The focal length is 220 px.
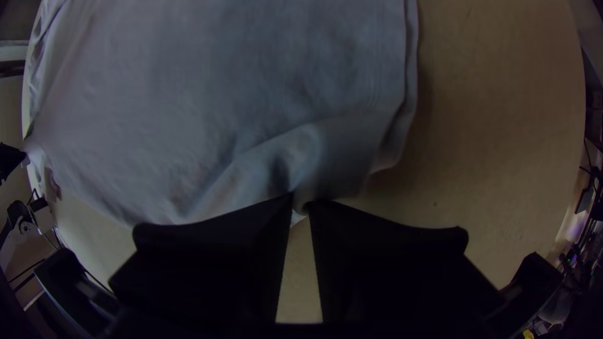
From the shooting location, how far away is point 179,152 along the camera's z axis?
4.91 inches

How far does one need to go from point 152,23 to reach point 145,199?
0.134m

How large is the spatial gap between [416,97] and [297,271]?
0.439ft

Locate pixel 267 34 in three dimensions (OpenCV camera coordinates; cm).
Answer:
(-1.8, -5.9, 10.6)

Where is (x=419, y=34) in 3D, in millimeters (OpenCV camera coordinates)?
(67, -62, 97)

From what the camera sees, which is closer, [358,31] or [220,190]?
[358,31]

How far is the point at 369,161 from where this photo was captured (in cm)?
10.4

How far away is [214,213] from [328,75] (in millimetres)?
108

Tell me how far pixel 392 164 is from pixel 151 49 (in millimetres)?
171

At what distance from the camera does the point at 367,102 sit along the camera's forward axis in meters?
0.104

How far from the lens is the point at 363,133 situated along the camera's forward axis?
102mm

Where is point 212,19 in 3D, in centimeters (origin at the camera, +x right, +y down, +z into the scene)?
(-5.2, -7.4, 10.6)

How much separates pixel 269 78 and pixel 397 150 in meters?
0.079

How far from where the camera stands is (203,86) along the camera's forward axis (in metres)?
0.114

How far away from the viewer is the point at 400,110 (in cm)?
10.3

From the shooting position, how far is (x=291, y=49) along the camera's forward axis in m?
0.106

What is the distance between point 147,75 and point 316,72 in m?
0.114

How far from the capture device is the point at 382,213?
0.386 feet

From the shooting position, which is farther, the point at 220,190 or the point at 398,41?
the point at 220,190

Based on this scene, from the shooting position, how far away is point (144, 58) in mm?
114
